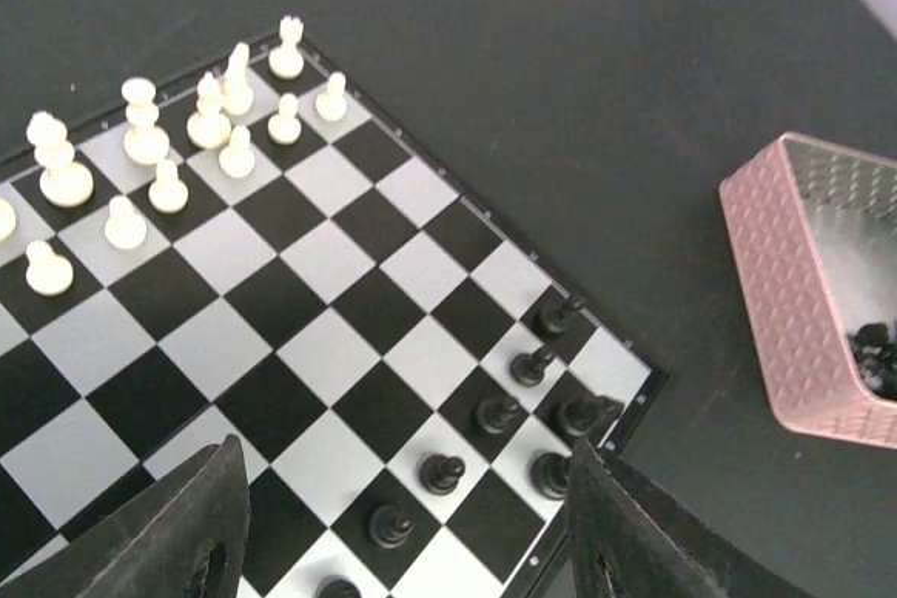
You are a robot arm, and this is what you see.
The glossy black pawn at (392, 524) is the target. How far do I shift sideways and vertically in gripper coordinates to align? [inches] The gripper should go 0.3 inches to the left and 4.1 inches down.
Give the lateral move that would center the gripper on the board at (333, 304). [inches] I'd say 1.3 inches to the left.
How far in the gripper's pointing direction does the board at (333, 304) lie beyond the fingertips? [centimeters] Something like 15.7 centimeters.
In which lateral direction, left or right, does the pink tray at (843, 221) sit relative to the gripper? My answer: right.
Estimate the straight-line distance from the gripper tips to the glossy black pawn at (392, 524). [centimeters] That's about 13.3 centimeters.
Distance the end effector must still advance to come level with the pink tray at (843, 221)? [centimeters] The pink tray at (843, 221) is 32.1 centimeters ahead.
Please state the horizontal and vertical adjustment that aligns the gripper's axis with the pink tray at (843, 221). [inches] In the tool frame, pointing the fingers straight at the pink tray at (843, 221) calls for a shift of 11.7 inches to the right and 3.0 inches down.
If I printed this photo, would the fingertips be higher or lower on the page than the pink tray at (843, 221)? In the photo, the fingertips appear lower than the pink tray at (843, 221).
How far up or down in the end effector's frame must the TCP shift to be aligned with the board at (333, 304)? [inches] The up/down move of the end effector in its own frame that lines it up with the board at (333, 304) is 2.1 inches down.
